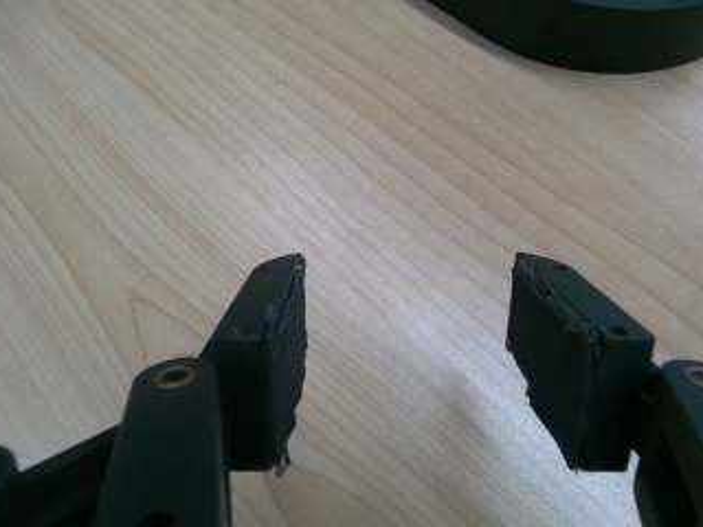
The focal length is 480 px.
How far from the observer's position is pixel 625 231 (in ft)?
0.528

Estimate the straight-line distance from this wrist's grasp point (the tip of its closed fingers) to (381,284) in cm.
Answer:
4.9

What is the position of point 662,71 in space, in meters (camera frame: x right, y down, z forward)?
(0.127, -0.079, 0.189)

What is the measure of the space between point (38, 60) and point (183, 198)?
11.5cm

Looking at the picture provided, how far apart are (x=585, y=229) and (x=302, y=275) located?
11.3 centimetres

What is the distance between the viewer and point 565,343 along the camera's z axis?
0.077 m

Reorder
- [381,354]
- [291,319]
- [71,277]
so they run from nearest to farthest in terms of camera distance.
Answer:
[291,319] → [381,354] → [71,277]

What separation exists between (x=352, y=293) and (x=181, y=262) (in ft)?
0.206

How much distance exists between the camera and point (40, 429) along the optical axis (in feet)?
0.495

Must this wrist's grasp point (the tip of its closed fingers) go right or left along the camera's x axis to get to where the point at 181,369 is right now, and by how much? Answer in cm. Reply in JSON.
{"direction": "left", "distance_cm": 3.7}

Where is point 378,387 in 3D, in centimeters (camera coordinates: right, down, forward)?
(0.9, 3.8, 14.7)

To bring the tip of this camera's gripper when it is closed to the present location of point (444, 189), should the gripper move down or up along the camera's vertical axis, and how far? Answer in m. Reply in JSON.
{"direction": "up", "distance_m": 0.033}

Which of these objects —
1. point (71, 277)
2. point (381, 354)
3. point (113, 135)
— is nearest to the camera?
point (381, 354)

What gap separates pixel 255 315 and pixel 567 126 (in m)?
0.157

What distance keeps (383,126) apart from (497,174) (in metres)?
0.049

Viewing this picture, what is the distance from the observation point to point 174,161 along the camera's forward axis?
19.1 centimetres

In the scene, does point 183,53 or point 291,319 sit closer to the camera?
point 291,319

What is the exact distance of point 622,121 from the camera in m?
0.180

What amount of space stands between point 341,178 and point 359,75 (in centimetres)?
5.3

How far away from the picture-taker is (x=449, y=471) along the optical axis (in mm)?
135

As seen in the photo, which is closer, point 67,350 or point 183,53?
point 67,350

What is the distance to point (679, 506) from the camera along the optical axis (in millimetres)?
60

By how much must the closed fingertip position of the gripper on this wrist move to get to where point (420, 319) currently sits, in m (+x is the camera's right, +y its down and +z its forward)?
(0.010, 0.012, 0.043)

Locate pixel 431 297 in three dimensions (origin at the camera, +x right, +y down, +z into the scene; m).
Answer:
(0.027, 0.011, 0.157)

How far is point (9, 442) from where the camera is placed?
0.492ft

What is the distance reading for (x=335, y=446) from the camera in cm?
14.0
